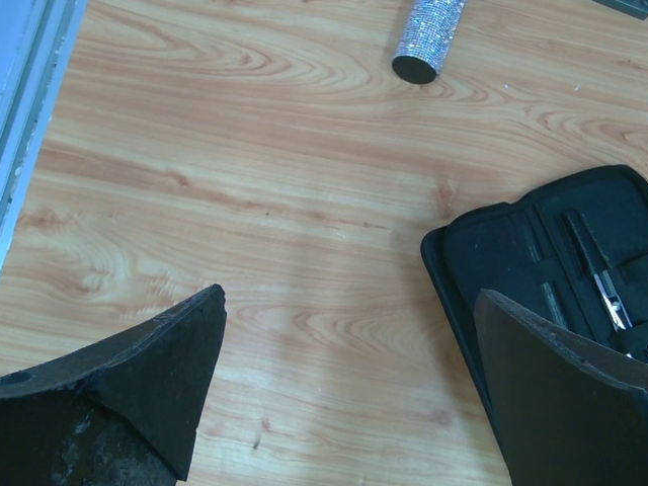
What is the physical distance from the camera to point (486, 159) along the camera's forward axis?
1.170 ft

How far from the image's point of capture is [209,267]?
341mm

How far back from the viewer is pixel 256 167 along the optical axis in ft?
1.163

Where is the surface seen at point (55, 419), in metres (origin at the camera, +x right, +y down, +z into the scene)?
(-0.039, 0.026, 0.066)

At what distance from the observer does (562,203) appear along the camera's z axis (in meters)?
0.341

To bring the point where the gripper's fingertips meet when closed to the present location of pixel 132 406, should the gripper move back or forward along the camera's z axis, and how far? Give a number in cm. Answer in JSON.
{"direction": "back", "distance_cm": 6.1}

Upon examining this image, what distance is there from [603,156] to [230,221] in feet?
1.043

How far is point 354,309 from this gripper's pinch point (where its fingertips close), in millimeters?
190

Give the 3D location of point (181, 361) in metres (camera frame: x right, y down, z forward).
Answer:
(-0.036, 0.030, 0.112)

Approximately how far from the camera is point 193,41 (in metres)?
0.372

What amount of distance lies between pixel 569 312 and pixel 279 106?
283 mm

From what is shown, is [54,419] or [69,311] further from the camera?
[69,311]

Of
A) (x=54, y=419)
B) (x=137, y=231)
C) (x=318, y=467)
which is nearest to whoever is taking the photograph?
(x=54, y=419)

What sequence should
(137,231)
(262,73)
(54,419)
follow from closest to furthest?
(54,419), (137,231), (262,73)

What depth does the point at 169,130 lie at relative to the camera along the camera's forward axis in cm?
35.9

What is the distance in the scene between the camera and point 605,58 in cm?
37.3

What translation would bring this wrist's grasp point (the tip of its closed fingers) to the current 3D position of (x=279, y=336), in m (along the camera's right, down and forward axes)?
(-0.042, 0.052, 0.184)

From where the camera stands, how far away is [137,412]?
9.0 centimetres

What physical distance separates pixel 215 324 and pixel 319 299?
0.662 ft

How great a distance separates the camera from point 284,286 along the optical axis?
13.34 inches

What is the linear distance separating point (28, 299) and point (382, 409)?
275 mm

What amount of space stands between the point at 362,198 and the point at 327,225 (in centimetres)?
3.6

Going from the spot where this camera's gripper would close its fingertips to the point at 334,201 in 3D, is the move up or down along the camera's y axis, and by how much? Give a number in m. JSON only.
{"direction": "up", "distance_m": 0.051}

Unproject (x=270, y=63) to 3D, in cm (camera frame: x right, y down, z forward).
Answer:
(-4.4, -15.0, 36.9)

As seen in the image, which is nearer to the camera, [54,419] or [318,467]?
[54,419]

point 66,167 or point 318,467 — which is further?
point 66,167

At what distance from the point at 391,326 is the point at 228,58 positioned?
0.257 m
